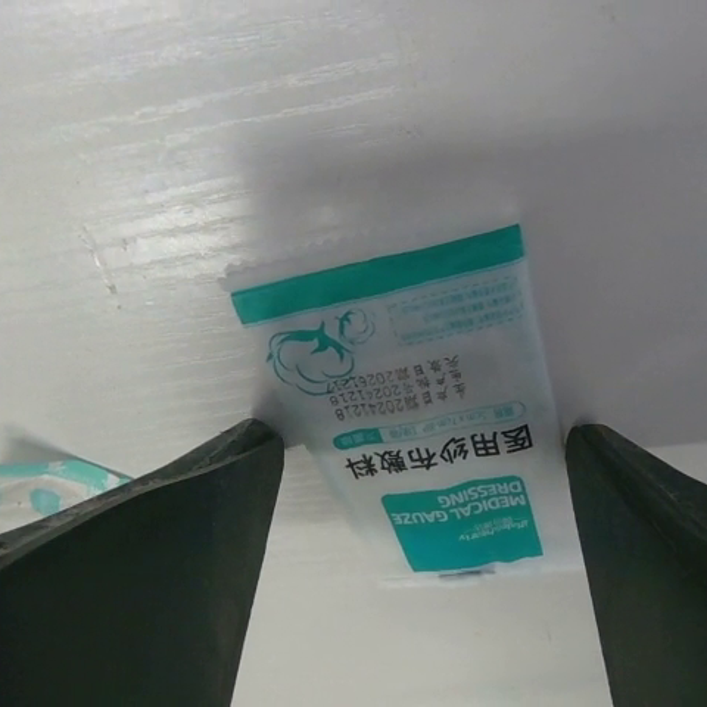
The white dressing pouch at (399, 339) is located 0.025 metres from the end effector's fingertips.
